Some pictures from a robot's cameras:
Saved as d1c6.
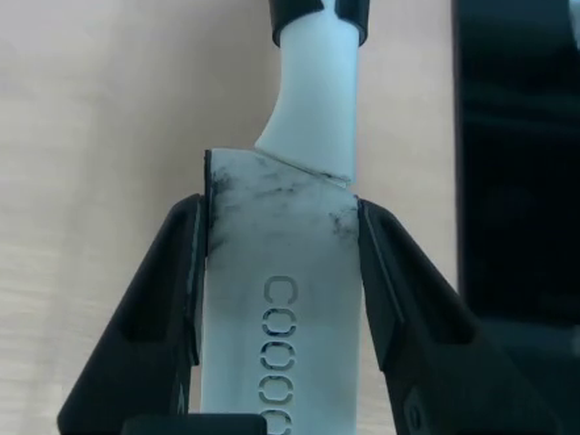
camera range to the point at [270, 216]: 119 mm
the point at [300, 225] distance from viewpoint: 119 mm
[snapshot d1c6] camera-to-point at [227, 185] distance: 120 mm
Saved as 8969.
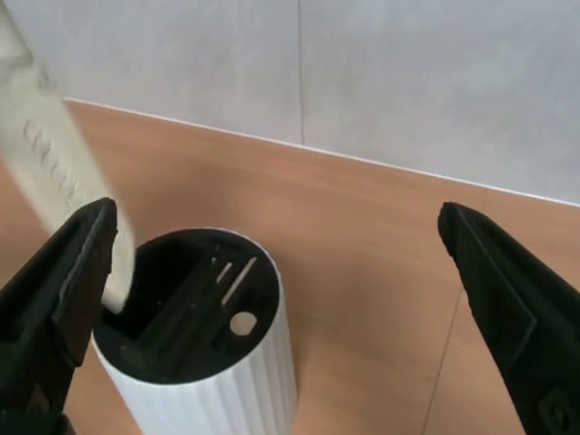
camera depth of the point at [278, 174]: 781 mm
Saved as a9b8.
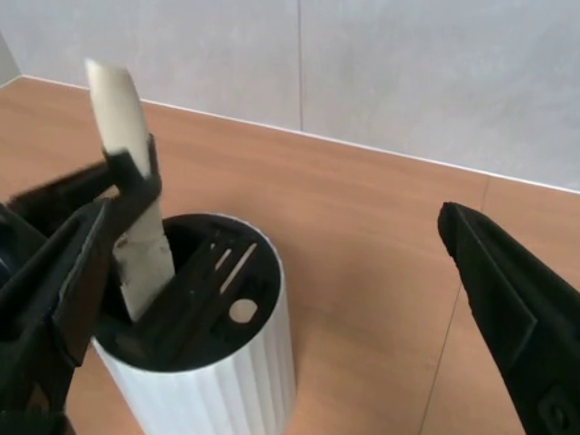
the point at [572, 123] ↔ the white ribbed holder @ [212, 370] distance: 572 mm
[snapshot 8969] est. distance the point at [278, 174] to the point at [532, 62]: 403 mm
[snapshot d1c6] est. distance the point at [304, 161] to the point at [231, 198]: 23 mm
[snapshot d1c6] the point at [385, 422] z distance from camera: 206 mm
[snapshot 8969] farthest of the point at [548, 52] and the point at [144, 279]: the point at [548, 52]
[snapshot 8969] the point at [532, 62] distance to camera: 568 mm
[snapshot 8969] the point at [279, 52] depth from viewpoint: 705 mm
